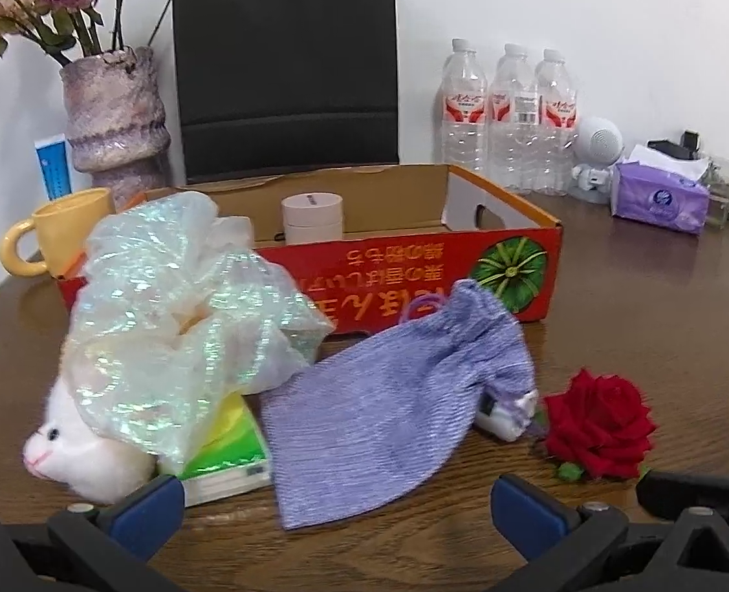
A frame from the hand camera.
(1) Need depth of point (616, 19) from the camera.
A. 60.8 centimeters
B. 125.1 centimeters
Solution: A
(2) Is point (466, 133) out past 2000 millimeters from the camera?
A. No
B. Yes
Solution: A
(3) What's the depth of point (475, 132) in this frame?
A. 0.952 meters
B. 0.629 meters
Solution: B
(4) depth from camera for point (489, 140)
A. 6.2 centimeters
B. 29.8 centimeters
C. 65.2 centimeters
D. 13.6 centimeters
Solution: C
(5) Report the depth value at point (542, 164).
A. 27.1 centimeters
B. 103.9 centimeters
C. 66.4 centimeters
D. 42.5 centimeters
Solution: C
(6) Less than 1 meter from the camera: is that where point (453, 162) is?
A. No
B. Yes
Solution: B
